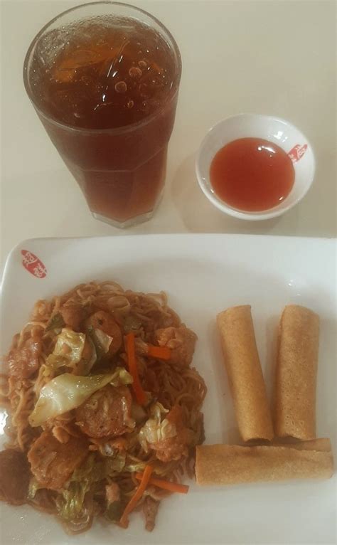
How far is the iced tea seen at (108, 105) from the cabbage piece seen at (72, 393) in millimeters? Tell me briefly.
Close to 182 millimeters.
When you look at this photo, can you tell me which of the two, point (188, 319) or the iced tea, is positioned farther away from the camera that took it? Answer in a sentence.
Point (188, 319) is farther.
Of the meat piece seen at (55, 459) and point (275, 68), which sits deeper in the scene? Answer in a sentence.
The more distant is point (275, 68).
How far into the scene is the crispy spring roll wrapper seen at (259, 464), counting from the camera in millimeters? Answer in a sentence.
I'd estimate 423 millimeters.
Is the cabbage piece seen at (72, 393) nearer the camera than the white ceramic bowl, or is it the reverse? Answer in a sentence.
It's the cabbage piece.
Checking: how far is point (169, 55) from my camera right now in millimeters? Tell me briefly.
414 millimeters.
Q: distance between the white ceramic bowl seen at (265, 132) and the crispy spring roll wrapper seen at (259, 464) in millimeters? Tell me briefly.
Close to 250 millimeters.
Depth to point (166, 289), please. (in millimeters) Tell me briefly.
Somewhere near 476 millimeters.
